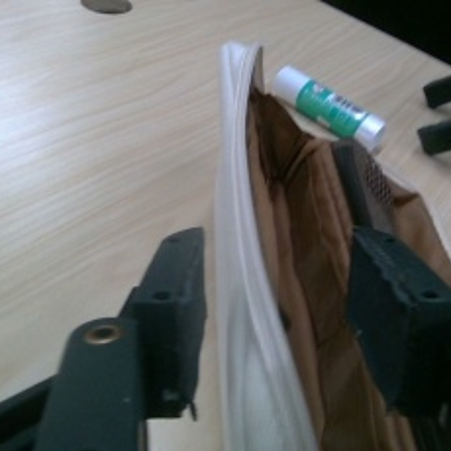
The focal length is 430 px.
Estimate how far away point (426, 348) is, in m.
0.073
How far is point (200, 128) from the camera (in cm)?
31.9
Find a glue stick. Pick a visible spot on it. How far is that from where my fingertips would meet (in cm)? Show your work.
Where the fingertips would meet: pixel (273, 263), depth ≈ 11.4 cm
Glue stick: pixel (330, 108), depth ≈ 33.0 cm
Ahead = object depth - fingertip depth = 33.0 - 11.4 = 21.6 cm
Right of the fingertips ≈ 6.2 cm
Down from the fingertips ≈ -10.6 cm
Straight-line distance = √(ahead² + right² + down²) = √(21.6² + 6.2² + (-10.6)²) = 24.8 cm
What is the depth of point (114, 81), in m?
0.338
